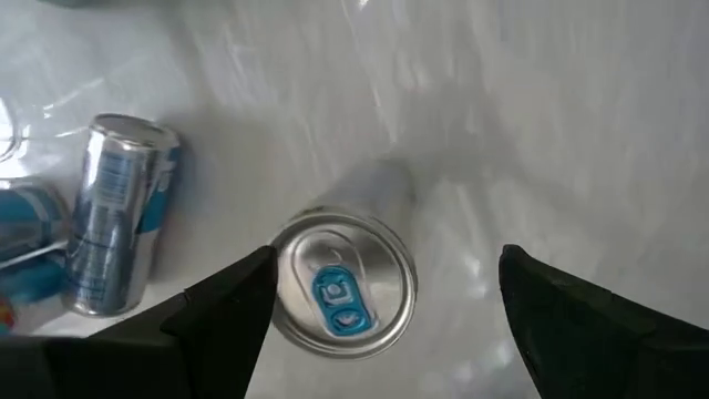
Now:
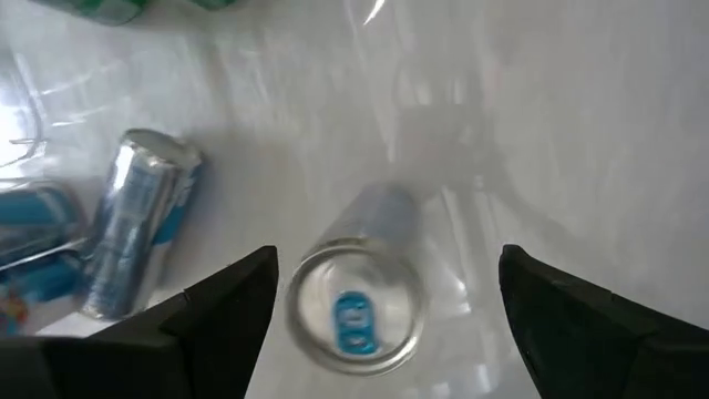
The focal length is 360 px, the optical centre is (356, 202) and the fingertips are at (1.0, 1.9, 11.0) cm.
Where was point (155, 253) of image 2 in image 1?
[142, 243]
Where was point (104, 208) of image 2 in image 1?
[83, 200]
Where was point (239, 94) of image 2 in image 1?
[214, 71]
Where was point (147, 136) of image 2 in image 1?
[118, 121]
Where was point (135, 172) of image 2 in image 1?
[108, 158]
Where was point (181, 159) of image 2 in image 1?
[156, 141]
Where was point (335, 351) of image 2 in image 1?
[320, 333]
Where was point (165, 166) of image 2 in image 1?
[140, 149]
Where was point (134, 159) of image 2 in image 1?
[105, 144]
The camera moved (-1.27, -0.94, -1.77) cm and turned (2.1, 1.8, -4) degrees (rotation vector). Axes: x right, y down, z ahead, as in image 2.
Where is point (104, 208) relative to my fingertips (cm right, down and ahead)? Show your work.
Match in image 1: (83, 200)
Lens distortion: small
Corrected for the turn = (83, 200) rotated by (-2.1, -1.8, 4) degrees = (65, 193)
Shift in x = 65 - 104 = -39 px
Pixels from centre = 65 - 356 = -291 px
Depth = (focal length * move right - pixels from centre * move ahead) / shift = (360 * (-1.27) - (-291) * (-1.77)) / (-39) = (-457.2 - 515.07) / (-39) = -972.27 / (-39) = 24.9 cm
Right of the camera ~ -17.7 cm
Down from the camera ~ 0.5 cm
From the fingertips = (right, down, depth) - fingertips = (-17.7, 0.5, 24.9) - (1.0, 1.9, 11.0) = (-18.7, -1.4, 13.9) cm
Between the fingers? no
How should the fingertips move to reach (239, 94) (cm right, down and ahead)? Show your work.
Match in image 1: (214, 71)
Lens distortion: small
Corrected for the turn = (214, 71) rotated by (-2.1, -1.8, 4) degrees = (212, 74)
Shift in x = 212 - 239 = -27 px
Pixels from centre = 212 - 356 = -144 px
Depth = (focal length * move right - pixels from centre * move ahead) / shift = (360 * (-1.27) - (-144) * (-1.77)) / (-27) = (-457.2 - 254.88) / (-27) = -712.08 / (-27) = 26.4 cm
Right of the camera = (x - centre x) * depth / focal length = (239 - 356) * 26.4 / 360 = -8.6 cm
Down from the camera = (y - centre y) * depth / focal length = (94 - 202) * 26.4 / 360 = -7.9 cm
From the fingertips = (right, down, depth) - fingertips = (-8.6, -7.9, 26.4) - (1.0, 1.9, 11.0) = (-9.6, -9.8, 15.4) cm
Between the fingers? no
